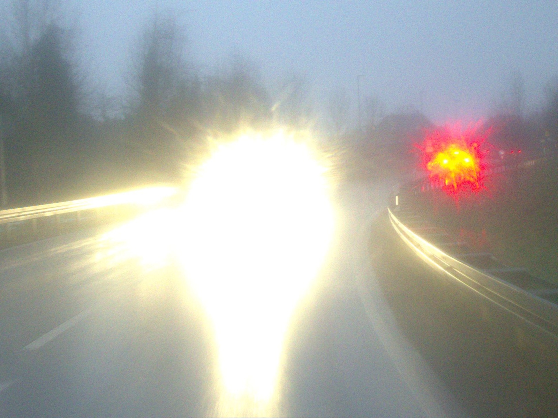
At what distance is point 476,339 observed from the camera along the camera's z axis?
12077mm

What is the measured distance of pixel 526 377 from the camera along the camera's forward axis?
9.82 metres

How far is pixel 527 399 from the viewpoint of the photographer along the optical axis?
350 inches

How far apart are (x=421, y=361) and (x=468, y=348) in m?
1.01

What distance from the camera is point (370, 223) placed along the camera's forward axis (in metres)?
24.3

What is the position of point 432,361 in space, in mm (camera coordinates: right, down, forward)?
(1356, 1336, 10556)

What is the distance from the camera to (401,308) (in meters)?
14.5

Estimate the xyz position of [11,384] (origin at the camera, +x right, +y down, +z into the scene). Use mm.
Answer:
(-1891, 1231, 8420)

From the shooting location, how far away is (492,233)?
107 feet

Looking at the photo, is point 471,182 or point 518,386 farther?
point 471,182

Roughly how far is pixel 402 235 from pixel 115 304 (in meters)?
10.8

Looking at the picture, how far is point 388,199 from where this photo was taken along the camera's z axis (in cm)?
2425

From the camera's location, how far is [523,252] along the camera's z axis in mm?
24874

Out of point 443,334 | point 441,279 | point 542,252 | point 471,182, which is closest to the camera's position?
point 443,334

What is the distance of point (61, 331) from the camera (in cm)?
1164

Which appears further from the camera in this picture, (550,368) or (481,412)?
(550,368)

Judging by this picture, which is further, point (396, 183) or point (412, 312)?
point (396, 183)

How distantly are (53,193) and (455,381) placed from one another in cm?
5845

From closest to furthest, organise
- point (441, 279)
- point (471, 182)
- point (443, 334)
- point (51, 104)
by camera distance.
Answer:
point (443, 334)
point (441, 279)
point (51, 104)
point (471, 182)

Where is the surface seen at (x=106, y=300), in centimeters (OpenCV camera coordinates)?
(-203, 108, 1406)

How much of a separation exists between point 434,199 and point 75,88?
17.5m

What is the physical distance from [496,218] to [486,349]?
27.6 m

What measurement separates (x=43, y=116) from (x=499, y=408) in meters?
30.8
